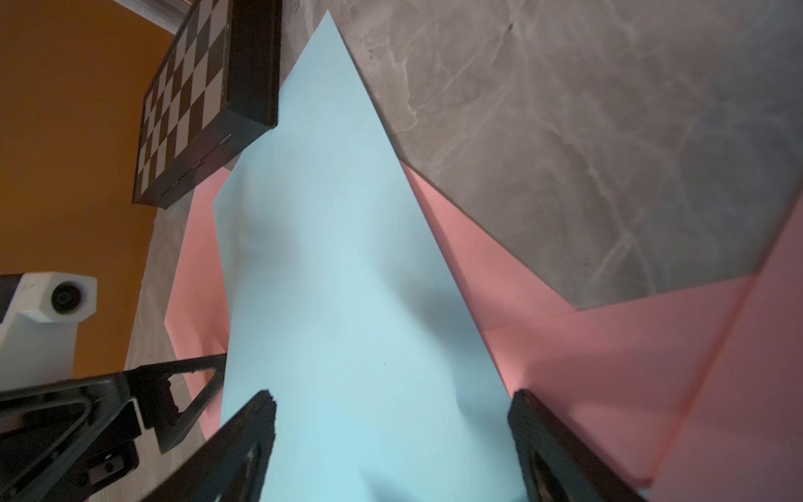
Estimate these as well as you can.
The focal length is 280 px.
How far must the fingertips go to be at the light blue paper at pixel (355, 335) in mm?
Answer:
61
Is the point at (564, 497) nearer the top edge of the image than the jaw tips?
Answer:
Nope.
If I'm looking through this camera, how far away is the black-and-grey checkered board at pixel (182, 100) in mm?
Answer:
280
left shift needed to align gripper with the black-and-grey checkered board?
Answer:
Yep.
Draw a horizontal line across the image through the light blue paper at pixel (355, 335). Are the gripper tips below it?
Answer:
Yep.
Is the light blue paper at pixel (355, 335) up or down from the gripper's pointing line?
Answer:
down
